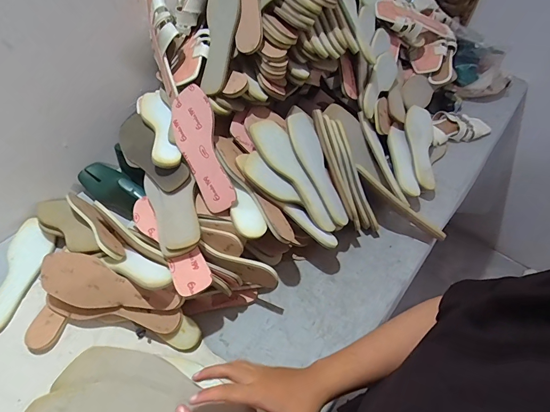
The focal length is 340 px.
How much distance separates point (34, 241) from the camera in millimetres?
674

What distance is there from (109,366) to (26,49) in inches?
20.71

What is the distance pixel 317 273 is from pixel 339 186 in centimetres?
17.6

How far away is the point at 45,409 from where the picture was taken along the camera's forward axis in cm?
34.0

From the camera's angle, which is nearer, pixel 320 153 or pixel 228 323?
pixel 228 323

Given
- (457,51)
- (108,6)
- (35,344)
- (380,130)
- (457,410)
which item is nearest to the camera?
(457,410)

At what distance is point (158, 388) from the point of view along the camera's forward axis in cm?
38.9

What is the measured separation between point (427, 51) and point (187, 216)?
0.74 meters

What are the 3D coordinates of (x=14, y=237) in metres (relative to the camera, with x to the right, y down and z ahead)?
(-0.525, 0.063, 0.688)

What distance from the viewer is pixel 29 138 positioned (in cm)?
64.1

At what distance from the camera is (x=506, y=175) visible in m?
1.27

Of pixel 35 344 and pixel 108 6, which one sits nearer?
pixel 35 344

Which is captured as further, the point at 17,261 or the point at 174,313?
the point at 17,261

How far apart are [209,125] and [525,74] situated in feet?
3.07

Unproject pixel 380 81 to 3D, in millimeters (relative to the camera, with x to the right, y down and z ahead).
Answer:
(250, -295, 807)

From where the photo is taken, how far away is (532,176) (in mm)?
1256

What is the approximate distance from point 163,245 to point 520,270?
156.9cm

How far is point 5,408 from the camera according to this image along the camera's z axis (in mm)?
515

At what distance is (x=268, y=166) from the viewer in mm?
617

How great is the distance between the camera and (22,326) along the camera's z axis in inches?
23.18

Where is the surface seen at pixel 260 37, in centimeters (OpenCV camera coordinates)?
(-2.6, -30.4, 61.6)

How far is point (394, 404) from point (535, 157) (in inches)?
50.64

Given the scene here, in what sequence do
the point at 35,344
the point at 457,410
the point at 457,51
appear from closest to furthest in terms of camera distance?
the point at 457,410
the point at 35,344
the point at 457,51
